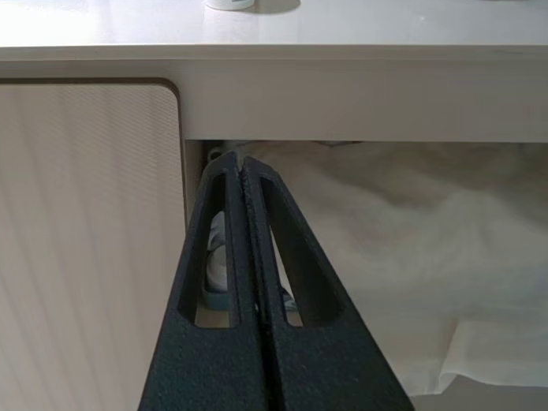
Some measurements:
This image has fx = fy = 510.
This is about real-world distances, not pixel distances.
As the crow flies, the spot at (527, 335) to the spot at (368, 103) is 50.3 cm.
The estimated distance from the spot at (117, 20) to the spot at (478, 89) is 35.1 cm.
The distance between the lens and the spot at (478, 89) is 50.7 cm.
Measured from the camera, the spot at (516, 72) is 49.9 cm away.
